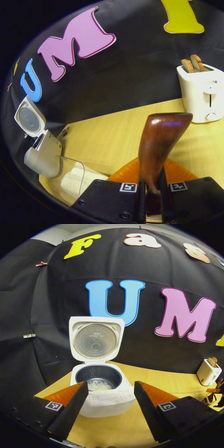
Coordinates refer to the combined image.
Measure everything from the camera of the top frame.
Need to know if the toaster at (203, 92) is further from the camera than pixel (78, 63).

no

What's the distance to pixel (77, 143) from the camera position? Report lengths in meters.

Pixel (77, 143) appears at a camera distance of 0.495 meters.

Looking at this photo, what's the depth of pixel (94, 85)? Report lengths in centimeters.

Looking through the camera, pixel (94, 85) is about 42.1 centimeters away.

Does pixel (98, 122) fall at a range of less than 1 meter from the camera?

yes

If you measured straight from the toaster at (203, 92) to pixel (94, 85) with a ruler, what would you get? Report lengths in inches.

The segment joining the toaster at (203, 92) and pixel (94, 85) has a length of 15.7 inches.

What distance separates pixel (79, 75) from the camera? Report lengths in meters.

Looking through the camera, pixel (79, 75) is about 0.387 meters away.

